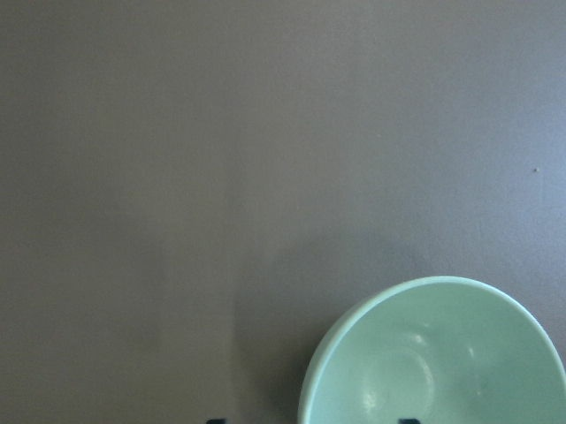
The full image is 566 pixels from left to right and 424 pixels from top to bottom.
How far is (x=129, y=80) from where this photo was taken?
0.730 ft

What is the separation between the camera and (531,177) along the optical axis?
0.27 meters

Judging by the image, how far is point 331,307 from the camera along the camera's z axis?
0.23m

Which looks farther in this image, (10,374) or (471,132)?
(471,132)

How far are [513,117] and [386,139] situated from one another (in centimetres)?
9.5

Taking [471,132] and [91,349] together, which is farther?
[471,132]

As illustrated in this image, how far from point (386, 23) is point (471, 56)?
63 millimetres

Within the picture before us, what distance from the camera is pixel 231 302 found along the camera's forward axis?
222mm

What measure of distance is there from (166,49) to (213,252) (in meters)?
0.12

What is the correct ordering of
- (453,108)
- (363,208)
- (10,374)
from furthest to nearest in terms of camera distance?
(453,108) → (363,208) → (10,374)

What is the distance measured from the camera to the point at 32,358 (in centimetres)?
19.9

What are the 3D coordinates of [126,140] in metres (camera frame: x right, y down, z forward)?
(-0.083, -0.040, 0.219)

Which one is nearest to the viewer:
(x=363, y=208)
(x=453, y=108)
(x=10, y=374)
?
(x=10, y=374)

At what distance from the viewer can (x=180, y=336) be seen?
0.704 feet

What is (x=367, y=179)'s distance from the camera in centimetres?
24.7

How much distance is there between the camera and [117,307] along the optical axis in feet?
0.69

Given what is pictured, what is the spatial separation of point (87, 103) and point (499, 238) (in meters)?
0.26

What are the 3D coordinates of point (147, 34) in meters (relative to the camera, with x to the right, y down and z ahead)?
(-0.075, -0.100, 0.227)

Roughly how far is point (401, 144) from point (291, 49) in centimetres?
8.8

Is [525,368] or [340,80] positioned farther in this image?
[340,80]

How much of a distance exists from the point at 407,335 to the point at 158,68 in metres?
0.20

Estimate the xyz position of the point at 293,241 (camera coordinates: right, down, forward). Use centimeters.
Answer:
(0.6, 1.5, 23.3)

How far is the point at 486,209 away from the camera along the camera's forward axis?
0.860 ft
